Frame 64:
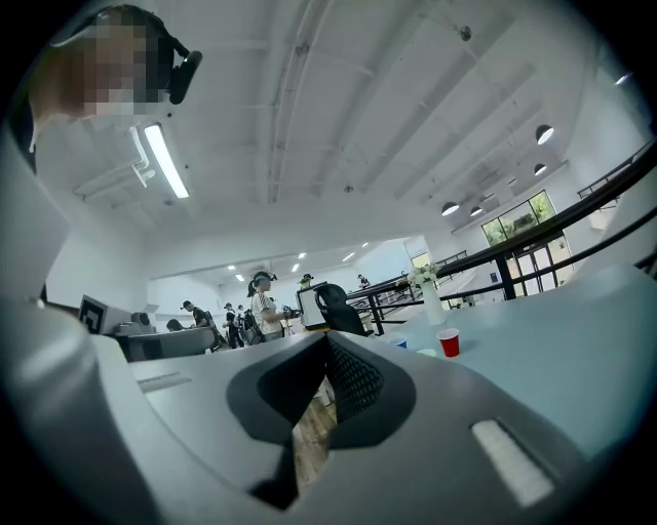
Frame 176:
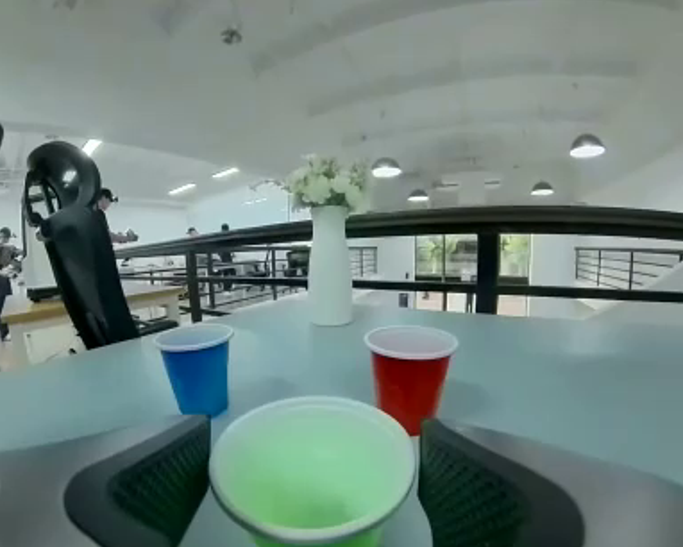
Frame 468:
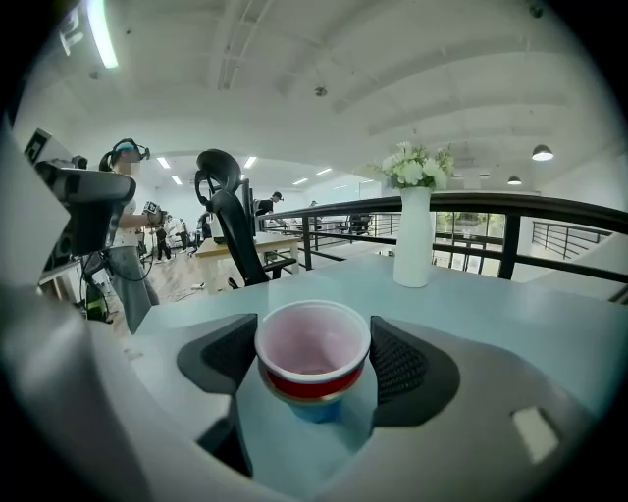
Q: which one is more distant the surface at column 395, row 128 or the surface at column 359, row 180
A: surface at column 359, row 180
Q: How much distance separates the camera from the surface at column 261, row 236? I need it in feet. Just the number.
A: 4.8
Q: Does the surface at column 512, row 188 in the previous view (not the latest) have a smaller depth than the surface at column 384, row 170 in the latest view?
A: No.
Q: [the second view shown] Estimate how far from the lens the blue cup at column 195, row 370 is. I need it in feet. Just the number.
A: 0.6
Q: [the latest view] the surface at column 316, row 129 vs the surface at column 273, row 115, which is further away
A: surface at column 316, row 129
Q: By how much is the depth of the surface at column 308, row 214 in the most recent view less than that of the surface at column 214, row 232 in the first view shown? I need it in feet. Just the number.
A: 4.9
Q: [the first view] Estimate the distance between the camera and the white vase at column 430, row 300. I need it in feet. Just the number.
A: 2.4
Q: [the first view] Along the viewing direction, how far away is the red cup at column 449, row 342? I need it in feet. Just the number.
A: 1.3
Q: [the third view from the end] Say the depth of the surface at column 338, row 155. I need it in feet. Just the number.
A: 9.0
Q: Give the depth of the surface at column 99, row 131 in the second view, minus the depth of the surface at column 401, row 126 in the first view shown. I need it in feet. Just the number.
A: -1.7
